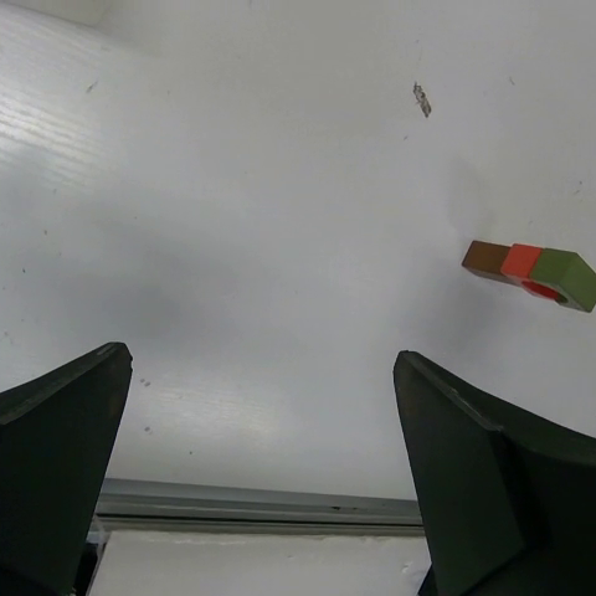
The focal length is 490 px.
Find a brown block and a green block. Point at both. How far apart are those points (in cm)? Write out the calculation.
Brown block: at (484, 257), depth ≈ 47.9 cm
Green block: at (559, 270), depth ≈ 39.8 cm
Gap in the image plane ≈ 3.3 cm
Depth gap = 47.9 − 39.8 = 8.1 cm
Distance = √(gap in the image plane² + depth gap²) = √(3.3² + 8.1²) = 8.7 cm
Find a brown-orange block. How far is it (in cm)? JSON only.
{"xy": [518, 266], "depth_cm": 43.1}
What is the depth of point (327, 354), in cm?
45.3
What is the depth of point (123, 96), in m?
0.321
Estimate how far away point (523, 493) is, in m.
0.071
